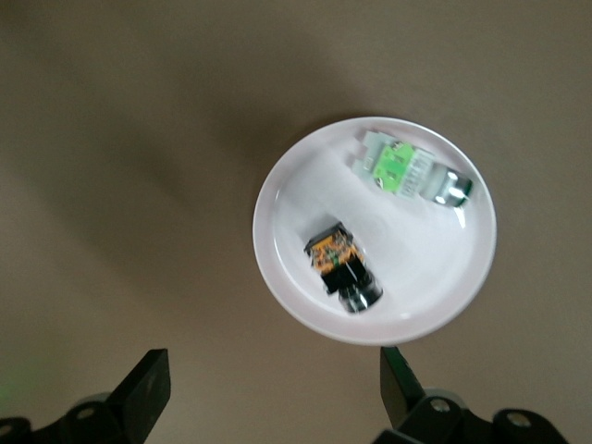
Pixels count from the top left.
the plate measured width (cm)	19
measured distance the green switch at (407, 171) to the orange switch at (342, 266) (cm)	9
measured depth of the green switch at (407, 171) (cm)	25
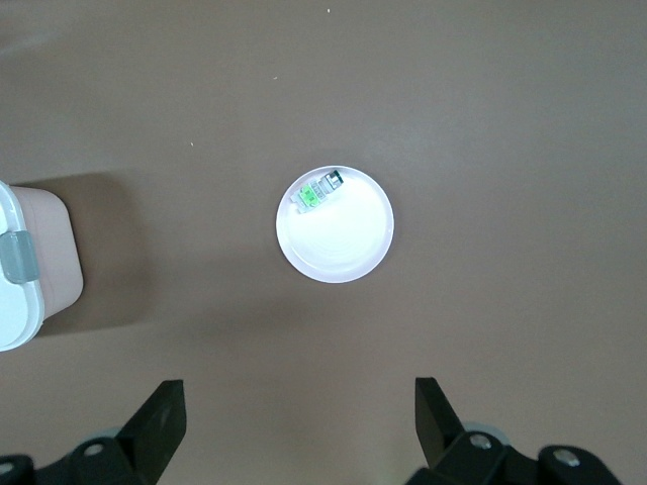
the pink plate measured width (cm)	19
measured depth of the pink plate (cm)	63
